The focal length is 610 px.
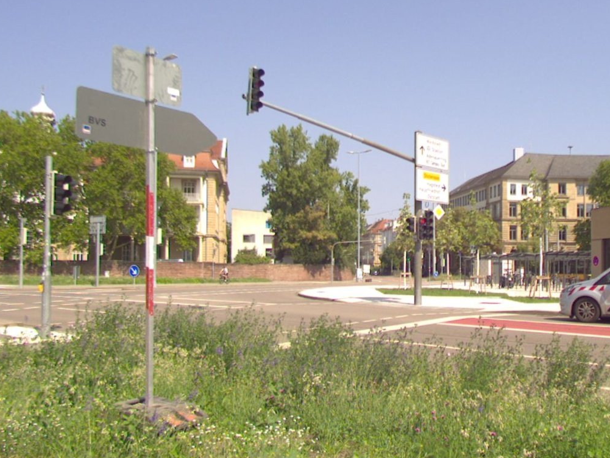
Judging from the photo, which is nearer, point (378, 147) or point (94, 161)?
point (378, 147)

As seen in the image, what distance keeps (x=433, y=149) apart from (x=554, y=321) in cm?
921

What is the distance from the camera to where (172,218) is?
75936 millimetres

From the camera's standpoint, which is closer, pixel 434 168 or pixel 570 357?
pixel 570 357

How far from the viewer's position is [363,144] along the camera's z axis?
19.7m

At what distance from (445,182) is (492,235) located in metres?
10.6

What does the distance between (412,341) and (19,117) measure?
75524mm

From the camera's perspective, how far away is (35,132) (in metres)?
72.0

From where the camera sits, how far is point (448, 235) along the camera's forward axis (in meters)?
42.6

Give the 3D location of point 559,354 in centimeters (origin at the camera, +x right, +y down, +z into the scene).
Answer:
(412, 197, 932)

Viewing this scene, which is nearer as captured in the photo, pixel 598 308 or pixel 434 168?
pixel 598 308

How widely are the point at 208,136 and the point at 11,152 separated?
74.9 meters

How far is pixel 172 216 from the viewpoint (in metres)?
75.7

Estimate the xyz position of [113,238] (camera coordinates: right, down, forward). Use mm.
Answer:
(-22631, 1175, 76722)

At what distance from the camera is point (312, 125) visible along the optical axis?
1817 cm

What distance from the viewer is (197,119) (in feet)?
17.0

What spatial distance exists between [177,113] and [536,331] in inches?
385

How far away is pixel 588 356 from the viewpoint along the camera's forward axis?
9.09 meters

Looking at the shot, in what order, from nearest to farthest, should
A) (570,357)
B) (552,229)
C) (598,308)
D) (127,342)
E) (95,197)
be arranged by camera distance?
(127,342) < (570,357) < (598,308) < (552,229) < (95,197)

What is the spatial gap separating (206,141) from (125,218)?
234ft

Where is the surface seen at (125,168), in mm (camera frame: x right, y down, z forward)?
(-19916, -6548, 72200)

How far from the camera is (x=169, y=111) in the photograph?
16.4ft

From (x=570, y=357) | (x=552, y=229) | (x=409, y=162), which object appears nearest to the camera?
(x=570, y=357)
